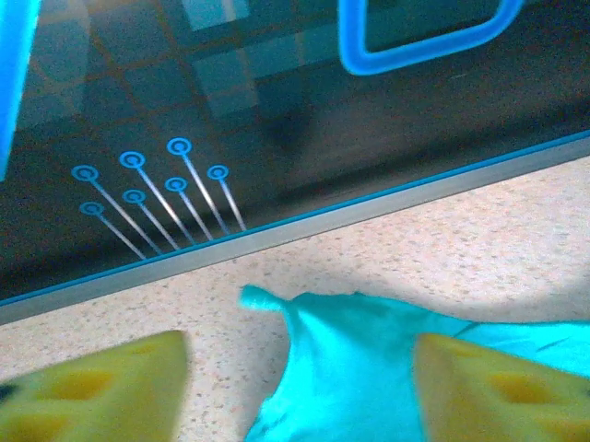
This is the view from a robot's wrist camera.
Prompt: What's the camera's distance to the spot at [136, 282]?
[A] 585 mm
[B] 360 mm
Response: B

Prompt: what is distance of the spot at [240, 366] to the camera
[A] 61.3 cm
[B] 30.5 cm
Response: B

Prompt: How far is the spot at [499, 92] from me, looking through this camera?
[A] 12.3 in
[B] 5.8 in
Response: A

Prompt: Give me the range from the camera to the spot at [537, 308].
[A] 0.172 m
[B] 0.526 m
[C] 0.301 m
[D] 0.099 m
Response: C

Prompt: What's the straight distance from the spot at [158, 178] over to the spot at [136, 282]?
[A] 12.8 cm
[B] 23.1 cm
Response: A

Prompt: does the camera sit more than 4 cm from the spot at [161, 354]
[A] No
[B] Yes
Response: B

